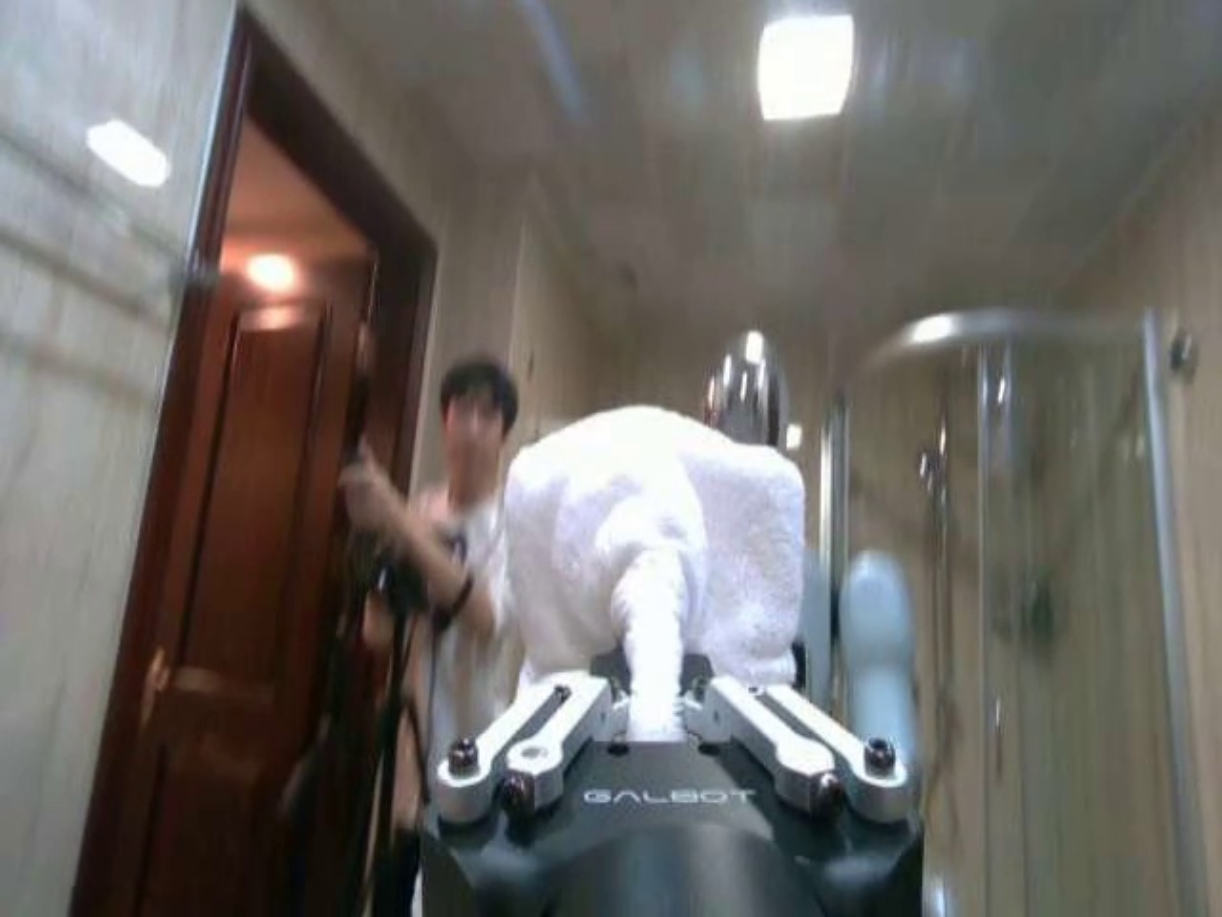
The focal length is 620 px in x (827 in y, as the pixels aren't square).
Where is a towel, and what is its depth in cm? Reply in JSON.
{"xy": [661, 516], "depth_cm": 19.1}
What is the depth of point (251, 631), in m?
1.79
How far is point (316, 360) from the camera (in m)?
1.93
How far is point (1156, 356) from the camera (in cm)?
168.4
